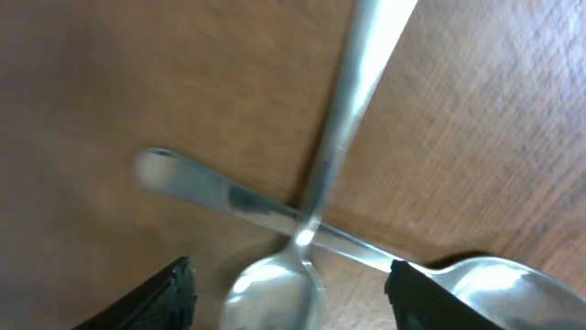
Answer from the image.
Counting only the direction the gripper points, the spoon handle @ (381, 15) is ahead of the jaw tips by 3.2 cm.
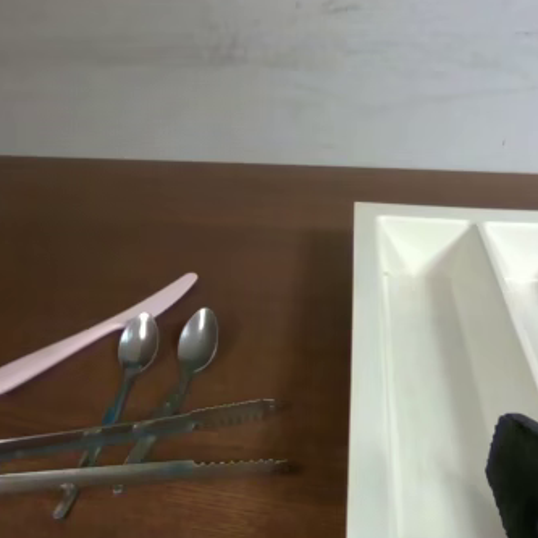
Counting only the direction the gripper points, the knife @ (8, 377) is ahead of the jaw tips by 20.4 cm.
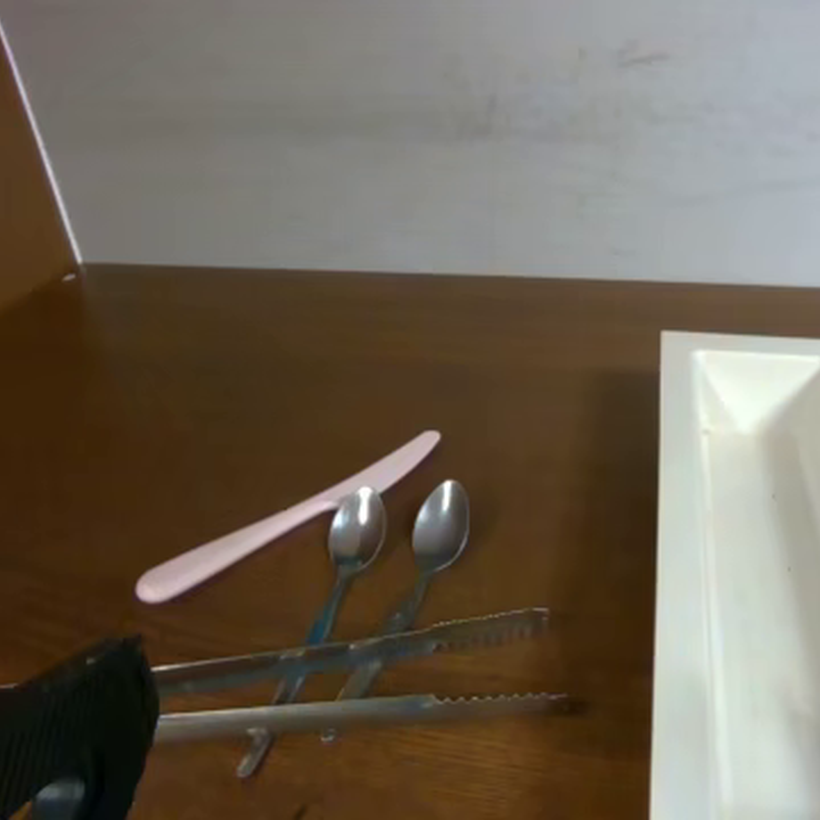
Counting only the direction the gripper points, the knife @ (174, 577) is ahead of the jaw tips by 20.5 cm.
